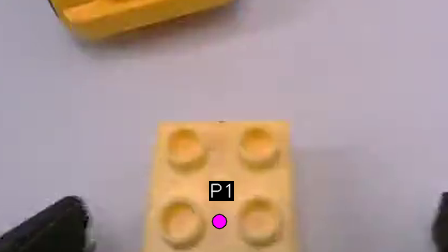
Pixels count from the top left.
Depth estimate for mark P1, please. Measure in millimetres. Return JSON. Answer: {"value_mm": 81}
